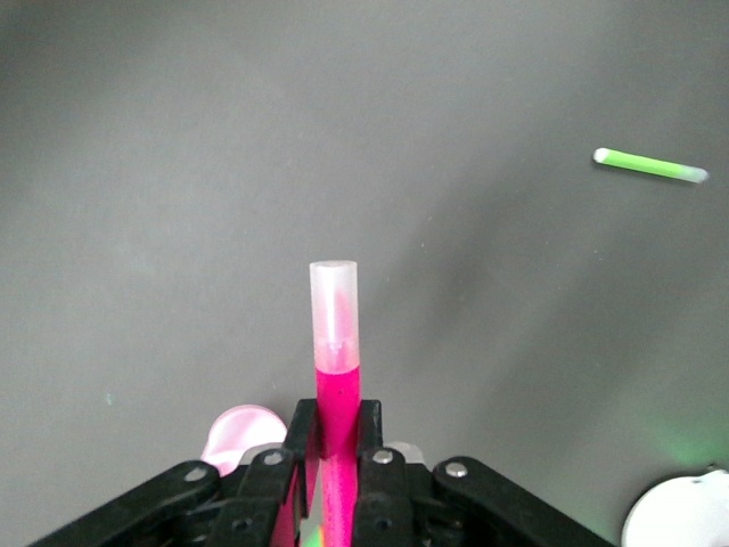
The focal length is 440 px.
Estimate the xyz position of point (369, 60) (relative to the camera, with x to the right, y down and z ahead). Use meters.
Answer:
(0.001, -0.210, 0.424)

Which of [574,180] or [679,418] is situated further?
[679,418]

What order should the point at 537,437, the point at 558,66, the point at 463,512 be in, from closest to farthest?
the point at 463,512 → the point at 558,66 → the point at 537,437

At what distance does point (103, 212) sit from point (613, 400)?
0.58 m

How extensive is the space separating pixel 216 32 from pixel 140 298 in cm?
25.8

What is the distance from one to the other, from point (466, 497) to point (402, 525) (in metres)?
0.02

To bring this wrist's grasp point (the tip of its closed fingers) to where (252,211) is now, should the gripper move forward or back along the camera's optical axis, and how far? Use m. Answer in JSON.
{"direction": "forward", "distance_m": 0.263}

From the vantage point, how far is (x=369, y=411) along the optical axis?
14.9 cm

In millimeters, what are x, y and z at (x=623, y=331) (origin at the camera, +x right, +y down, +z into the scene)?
(294, 61, 505)

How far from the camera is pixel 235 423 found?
1.405 ft

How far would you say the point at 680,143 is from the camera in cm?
48.2

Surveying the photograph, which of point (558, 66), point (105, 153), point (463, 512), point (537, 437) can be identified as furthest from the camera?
point (537, 437)

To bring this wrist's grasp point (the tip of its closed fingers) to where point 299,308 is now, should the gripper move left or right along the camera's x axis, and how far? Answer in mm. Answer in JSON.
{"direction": "left", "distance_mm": 59}

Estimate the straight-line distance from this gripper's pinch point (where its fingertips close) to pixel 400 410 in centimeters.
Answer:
32.8

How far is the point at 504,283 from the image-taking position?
1.560 feet

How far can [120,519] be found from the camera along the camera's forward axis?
9.5cm

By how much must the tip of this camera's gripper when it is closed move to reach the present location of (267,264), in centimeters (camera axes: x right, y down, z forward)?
(-8.9, -7.5, 27.1)

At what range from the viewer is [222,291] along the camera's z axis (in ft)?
1.42

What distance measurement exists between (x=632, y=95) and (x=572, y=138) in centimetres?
8.2

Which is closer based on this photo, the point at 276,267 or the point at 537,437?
the point at 276,267

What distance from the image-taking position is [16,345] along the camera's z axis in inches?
16.19

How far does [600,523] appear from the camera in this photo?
53.8cm

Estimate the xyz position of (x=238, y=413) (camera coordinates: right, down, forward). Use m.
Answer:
(-0.131, 0.136, 0.445)

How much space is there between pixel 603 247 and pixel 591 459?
25.3 centimetres

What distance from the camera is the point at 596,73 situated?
0.46 metres

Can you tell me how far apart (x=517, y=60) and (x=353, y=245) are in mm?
250

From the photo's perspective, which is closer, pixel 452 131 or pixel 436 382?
pixel 452 131
